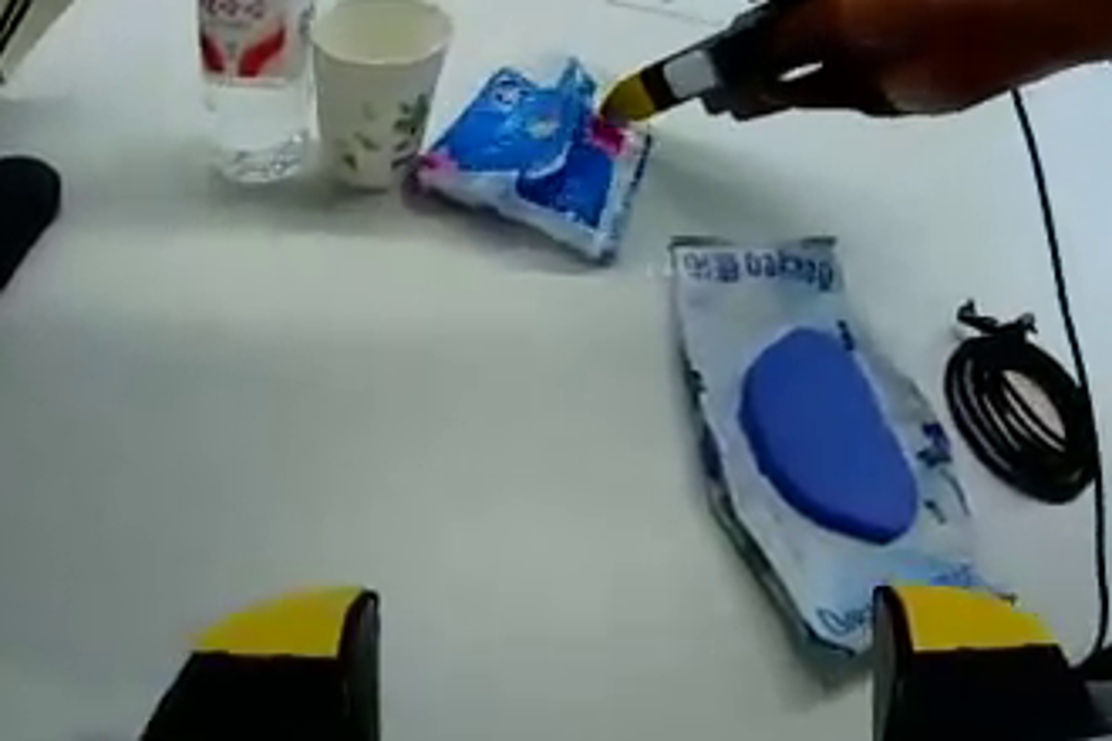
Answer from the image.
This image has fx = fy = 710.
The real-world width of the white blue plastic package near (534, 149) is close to 10.7 cm.
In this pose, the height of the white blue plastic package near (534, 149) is 2.6 cm.
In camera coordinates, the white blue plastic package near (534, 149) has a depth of 36.6 cm.
